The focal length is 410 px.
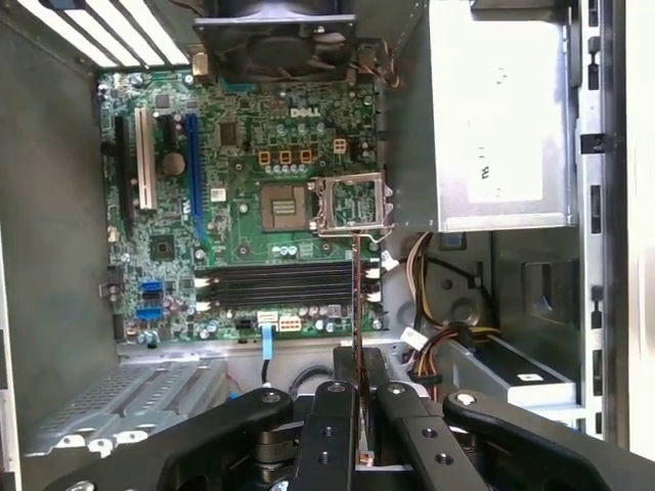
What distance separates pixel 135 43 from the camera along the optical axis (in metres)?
0.309

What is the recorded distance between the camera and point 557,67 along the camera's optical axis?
0.226 meters

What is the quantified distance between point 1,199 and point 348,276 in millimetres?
254

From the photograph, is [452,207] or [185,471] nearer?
[185,471]

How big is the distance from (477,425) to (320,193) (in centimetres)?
28.0

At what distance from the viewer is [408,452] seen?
0.083 metres

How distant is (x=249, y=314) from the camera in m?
0.368

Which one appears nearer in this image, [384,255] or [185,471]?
[185,471]

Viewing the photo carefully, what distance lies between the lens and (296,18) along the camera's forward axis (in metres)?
0.219

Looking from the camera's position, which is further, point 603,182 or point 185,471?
point 603,182

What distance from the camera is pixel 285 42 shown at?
249mm

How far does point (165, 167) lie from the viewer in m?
0.354

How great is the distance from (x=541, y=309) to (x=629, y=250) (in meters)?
0.055

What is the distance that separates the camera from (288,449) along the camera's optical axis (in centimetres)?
10.5

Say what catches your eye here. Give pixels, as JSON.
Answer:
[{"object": "ram", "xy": [356, 298]}]

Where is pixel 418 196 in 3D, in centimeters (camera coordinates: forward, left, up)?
(26.9, -6.0, 3.6)

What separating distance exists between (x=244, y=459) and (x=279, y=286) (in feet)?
0.866

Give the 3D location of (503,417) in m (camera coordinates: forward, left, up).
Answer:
(0.099, -0.043, -0.041)
